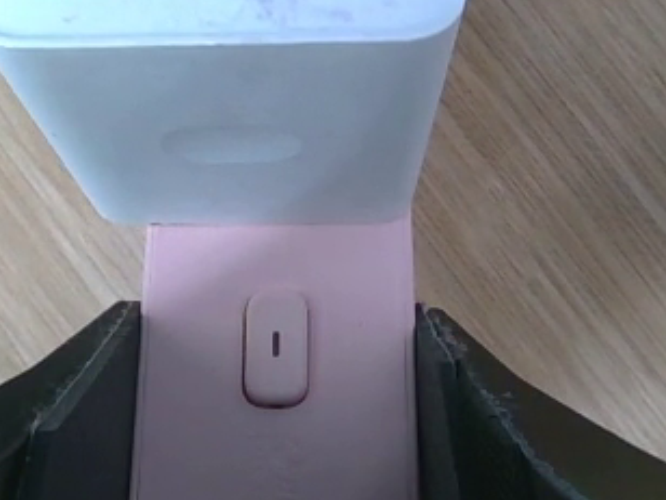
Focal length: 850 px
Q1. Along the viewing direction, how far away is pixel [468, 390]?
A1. 10.5cm

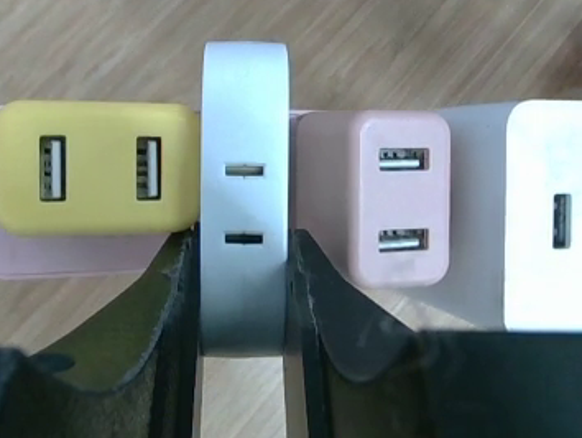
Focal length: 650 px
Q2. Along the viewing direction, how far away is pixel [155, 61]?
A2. 27.8cm

